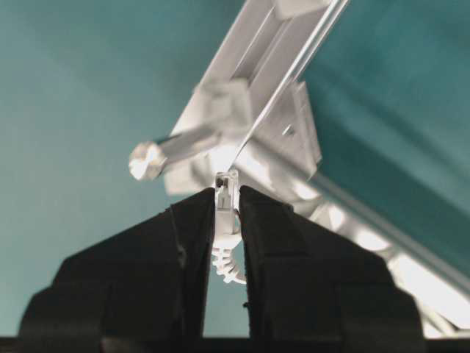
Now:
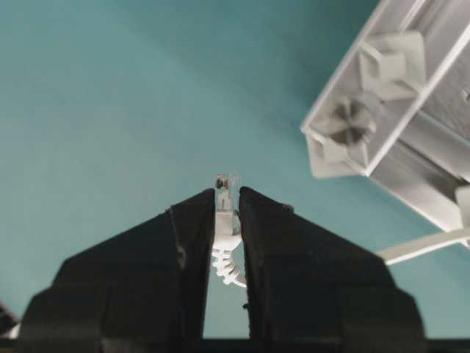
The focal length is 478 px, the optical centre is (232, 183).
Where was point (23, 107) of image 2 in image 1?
out of view
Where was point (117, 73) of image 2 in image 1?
[25, 95]
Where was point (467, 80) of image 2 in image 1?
[286, 119]
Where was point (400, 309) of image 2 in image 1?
on the gripper
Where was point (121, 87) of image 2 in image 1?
[28, 107]
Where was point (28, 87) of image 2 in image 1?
out of view
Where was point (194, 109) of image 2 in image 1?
[89, 129]
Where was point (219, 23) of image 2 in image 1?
[107, 56]
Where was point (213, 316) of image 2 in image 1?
hidden
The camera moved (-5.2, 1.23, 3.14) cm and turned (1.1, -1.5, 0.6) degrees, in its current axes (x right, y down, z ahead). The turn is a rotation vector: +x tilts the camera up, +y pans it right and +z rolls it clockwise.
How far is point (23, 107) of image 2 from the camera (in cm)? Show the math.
In image 1: out of view, so can't triangulate
Estimated depth ≈ 26.4 cm
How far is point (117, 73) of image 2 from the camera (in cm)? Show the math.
In image 1: (25, 95)
Lens distortion: small
Without the rotation = (25, 95) rotated by (-1.1, 1.5, -0.6) degrees = (39, 107)
Parallax in x = 39 - 117 = -78 px
Pixels from centre = 39 - 232 = -193 px
Depth = (focal length * move right - pixels from centre * move ahead) / parallax = (478 * (-5.2) - (-193) * 3.14) / (-78) = (-2485.6 - (-606.02)) / (-78) = -1879.58 / (-78) = 24.1 cm
